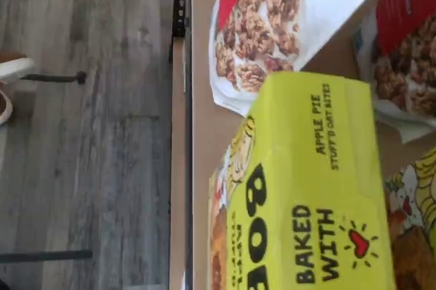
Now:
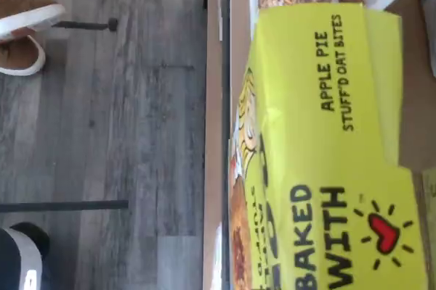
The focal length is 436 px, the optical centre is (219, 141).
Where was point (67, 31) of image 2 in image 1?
[34, 83]
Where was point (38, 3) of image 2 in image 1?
[7, 57]
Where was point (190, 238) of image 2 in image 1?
[156, 286]
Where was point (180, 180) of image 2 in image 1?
[146, 228]
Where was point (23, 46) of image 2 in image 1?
out of view
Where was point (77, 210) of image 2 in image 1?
[39, 261]
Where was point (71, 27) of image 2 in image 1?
[39, 80]
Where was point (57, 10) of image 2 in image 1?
[26, 63]
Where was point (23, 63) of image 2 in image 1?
out of view
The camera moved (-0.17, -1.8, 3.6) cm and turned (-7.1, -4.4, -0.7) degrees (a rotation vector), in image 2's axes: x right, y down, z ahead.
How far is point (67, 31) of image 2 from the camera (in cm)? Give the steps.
Same point in image 1: (34, 83)
Lens distortion: small
Without the rotation = (34, 83) rotated by (7.1, 4.4, 0.7) degrees = (69, 27)
Parallax in y = 27 - 31 = -4 px, too small to triangulate
Estimated depth ≈ 112.2 cm
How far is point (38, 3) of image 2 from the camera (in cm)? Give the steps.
Same point in image 1: (7, 57)
Lens distortion: small
Without the rotation = (7, 57) rotated by (7.1, 4.4, 0.7) degrees = (42, 1)
Parallax in x = 42 - 38 = 4 px, too small to triangulate
Estimated depth ≈ 95.5 cm
